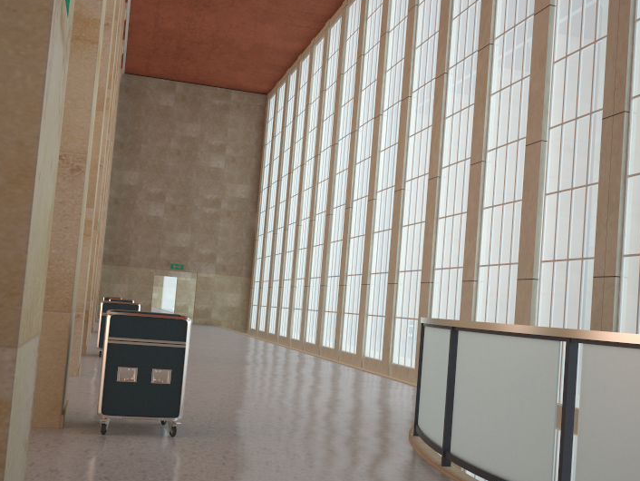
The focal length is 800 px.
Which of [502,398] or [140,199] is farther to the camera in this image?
[140,199]

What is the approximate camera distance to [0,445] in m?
3.96

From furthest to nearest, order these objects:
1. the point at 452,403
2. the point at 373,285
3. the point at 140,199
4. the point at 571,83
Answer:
the point at 140,199 > the point at 373,285 > the point at 571,83 > the point at 452,403

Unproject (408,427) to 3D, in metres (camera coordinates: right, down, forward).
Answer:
(1.41, 2.99, 12.73)

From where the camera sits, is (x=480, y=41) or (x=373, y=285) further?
(x=373, y=285)

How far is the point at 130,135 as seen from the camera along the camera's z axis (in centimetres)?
5730

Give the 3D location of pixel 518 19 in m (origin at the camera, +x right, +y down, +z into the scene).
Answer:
(5.53, -6.15, 22.43)

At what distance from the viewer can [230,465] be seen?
8.72m

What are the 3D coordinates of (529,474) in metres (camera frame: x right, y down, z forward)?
(2.02, 2.25, 7.65)

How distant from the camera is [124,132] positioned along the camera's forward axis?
2251 inches

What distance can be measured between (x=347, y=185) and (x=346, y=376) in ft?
52.4

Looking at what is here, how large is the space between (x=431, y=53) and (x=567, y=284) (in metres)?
12.8

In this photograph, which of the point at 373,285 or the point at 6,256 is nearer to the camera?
the point at 6,256

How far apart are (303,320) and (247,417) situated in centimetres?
2993

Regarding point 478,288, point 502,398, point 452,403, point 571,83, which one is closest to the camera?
point 502,398

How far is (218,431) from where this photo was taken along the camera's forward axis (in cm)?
1092

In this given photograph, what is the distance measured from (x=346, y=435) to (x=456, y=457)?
2663 mm

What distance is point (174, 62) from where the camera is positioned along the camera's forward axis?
2112 inches

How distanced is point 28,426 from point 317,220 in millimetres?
37043

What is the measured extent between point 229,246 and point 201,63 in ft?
43.6

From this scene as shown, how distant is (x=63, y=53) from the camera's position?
504 centimetres

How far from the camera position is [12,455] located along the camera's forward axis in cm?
425

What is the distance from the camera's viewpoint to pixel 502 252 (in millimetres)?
21887
